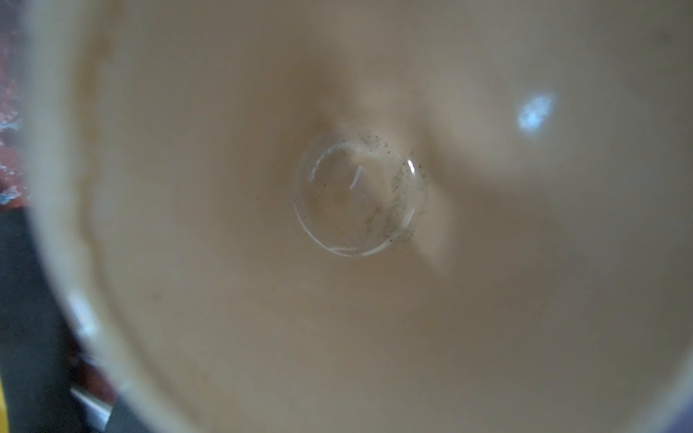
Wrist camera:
Prompt: What's the depth to the surface at column 305, row 416 in millimetres?
Response: About 56 mm.

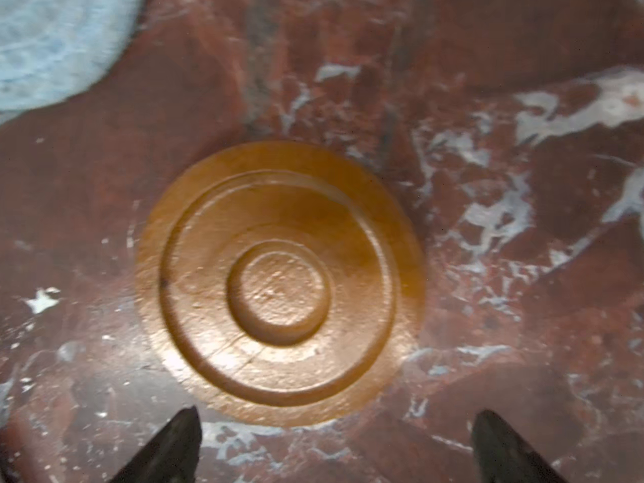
Prompt: What's the depth to the surface at column 359, row 118 in millimetres?
Response: About 121 mm.

